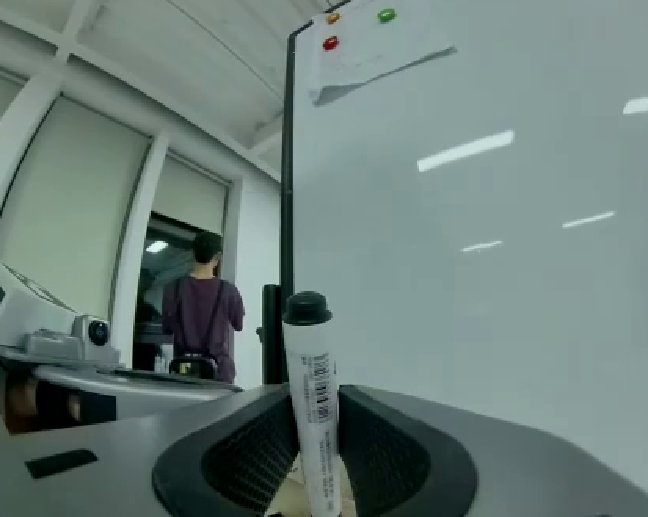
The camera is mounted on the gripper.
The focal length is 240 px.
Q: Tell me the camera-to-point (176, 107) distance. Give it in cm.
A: approx. 138 centimetres
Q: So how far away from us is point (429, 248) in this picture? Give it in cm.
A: approx. 18 centimetres
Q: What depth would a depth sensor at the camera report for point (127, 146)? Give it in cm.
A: approx. 128 centimetres
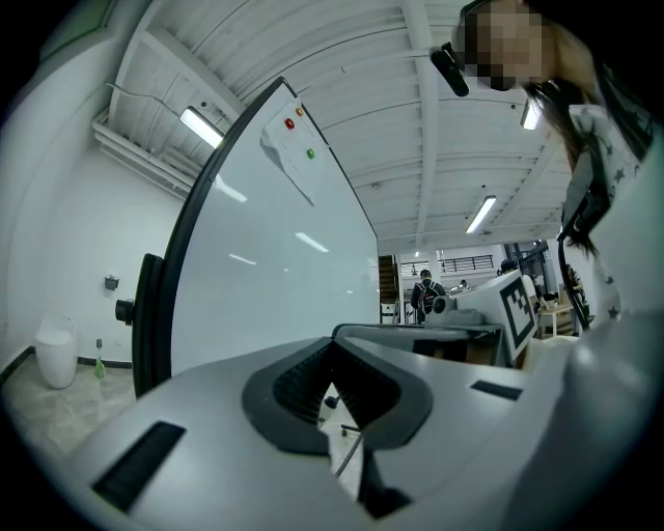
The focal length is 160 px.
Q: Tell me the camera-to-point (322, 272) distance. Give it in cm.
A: approx. 40 centimetres
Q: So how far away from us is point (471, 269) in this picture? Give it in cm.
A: approx. 418 centimetres
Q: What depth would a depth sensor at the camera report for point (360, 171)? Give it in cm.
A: approx. 210 centimetres
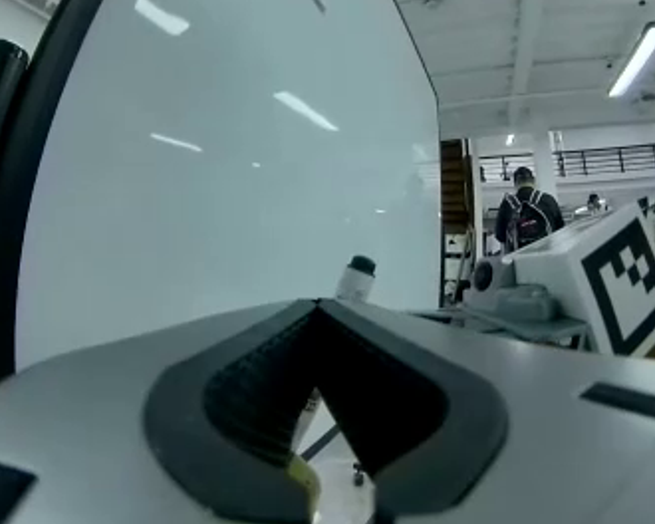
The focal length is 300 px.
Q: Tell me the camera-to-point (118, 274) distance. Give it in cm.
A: approx. 15 centimetres
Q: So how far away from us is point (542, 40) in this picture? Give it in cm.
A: approx. 196 centimetres
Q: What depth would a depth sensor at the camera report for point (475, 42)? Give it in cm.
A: approx. 216 centimetres
